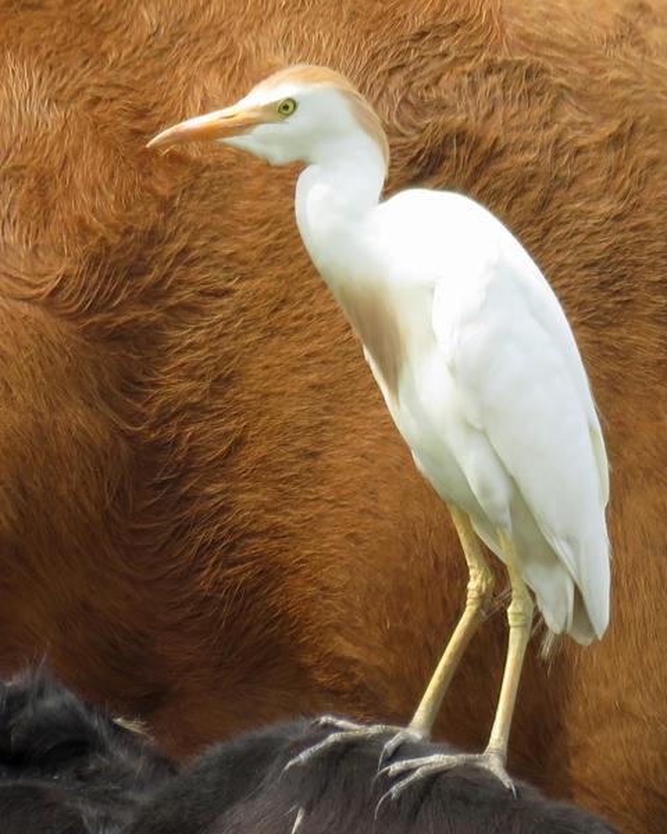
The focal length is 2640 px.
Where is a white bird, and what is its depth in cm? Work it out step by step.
Location: (449, 371)
Opposite edges: (310, 66), (510, 783)
Span in pixels = √((510 - 310)² + (783 - 66)²) = 744 px
True span ≈ 41.0 cm
Distance from the camera = focal length × true span / span in pixels = 2640 × 41.0 / 744 = 145.5 cm
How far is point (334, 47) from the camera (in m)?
1.906
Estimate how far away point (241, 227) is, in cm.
190.6
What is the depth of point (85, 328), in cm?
191.6
